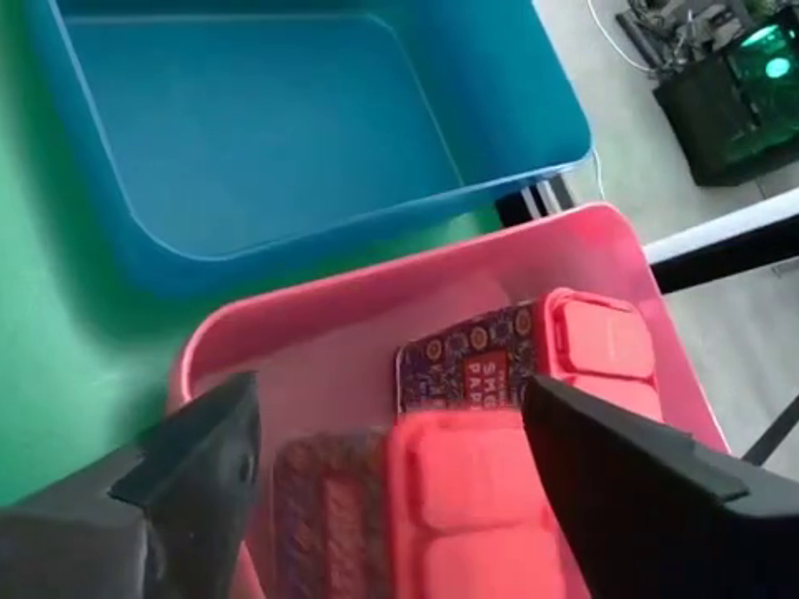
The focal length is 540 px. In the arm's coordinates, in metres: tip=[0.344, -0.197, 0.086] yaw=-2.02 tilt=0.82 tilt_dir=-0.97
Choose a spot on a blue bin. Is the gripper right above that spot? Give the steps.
Blue bin: pixel (293, 127)
Going straight down, the gripper lands at: (260, 428)
Error right in the picture ≈ 0.005 m
Error up in the picture ≈ 0.116 m
Picture right, in the arm's axes = (cos(yaw), sin(yaw)) = (cos(-2.02), sin(-2.02)) = (-0.434, -0.901)
Picture up, in the arm's axes = (-sin(yaw), cos(yaw)) = (0.901, -0.434)
Move = error right × picture right + error up × picture up = 0.005 × (-0.434, -0.901) + 0.116 × (0.901, -0.434) = (0.102, -0.055) m
Target = tip + move = (0.344, -0.197) + (0.102, -0.055) = (0.446, -0.252) m
Distance to move = √(0.102² + (-0.055)²) = 0.116 m
Lined up (within 0.02 m)? 0.116 ≥ 0.02, so no
